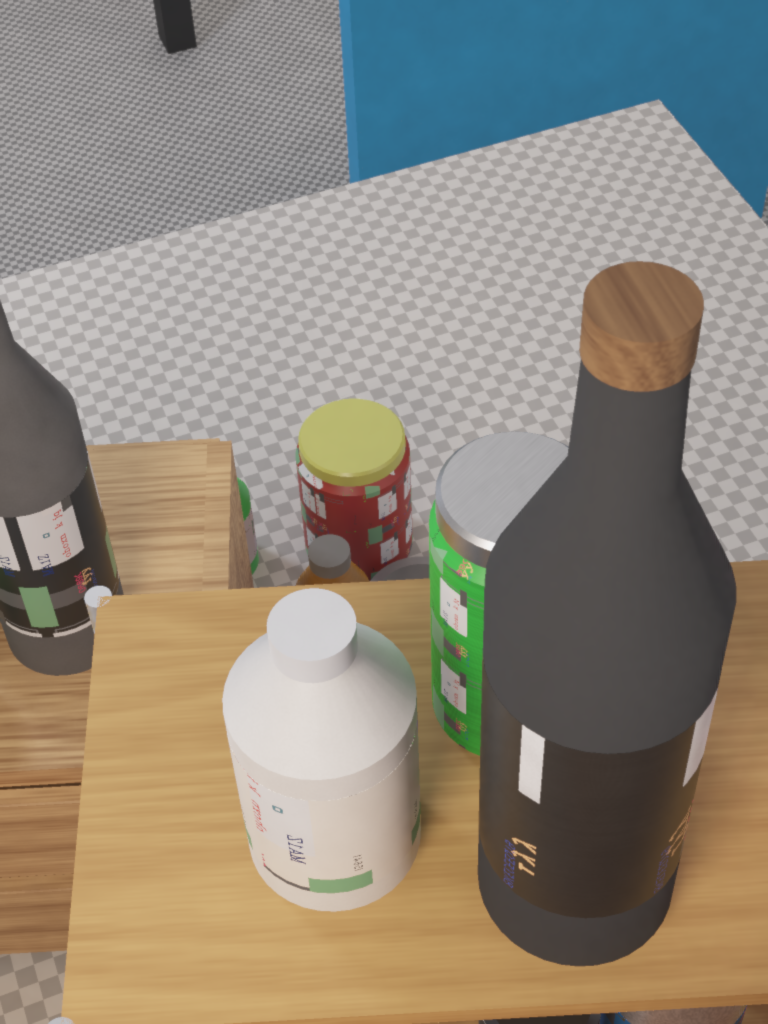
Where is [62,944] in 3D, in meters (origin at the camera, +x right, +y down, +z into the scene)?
(-0.216, 0.291, 1.097)

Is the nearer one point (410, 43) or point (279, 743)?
point (279, 743)

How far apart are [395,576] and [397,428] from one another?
128 millimetres

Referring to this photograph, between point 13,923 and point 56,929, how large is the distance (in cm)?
2.9

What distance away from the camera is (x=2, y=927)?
107.5cm

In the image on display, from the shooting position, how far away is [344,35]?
225.3 cm

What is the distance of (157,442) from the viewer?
111.7 cm

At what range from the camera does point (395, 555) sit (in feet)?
4.296

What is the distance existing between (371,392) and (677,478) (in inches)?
40.34

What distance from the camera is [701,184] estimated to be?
5.367ft

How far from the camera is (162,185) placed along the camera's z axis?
291.8 cm

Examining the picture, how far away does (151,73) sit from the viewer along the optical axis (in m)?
3.141

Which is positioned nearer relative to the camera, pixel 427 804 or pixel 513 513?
pixel 513 513

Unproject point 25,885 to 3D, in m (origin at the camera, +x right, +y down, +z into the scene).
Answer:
(-0.229, 0.239, 1.042)

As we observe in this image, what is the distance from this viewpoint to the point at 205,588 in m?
1.033

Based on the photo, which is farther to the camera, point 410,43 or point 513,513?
point 410,43

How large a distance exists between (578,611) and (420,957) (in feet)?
0.697
